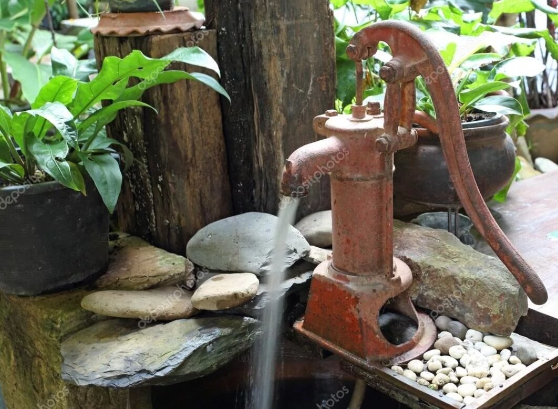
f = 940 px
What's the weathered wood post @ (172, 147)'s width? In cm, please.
17 cm
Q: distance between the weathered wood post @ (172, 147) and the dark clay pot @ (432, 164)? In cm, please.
38 cm
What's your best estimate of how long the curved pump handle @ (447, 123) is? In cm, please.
37 cm
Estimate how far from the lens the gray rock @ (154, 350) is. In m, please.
1.20 m
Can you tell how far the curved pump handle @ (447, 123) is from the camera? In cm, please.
107 cm
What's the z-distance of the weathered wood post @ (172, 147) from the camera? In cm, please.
137 cm
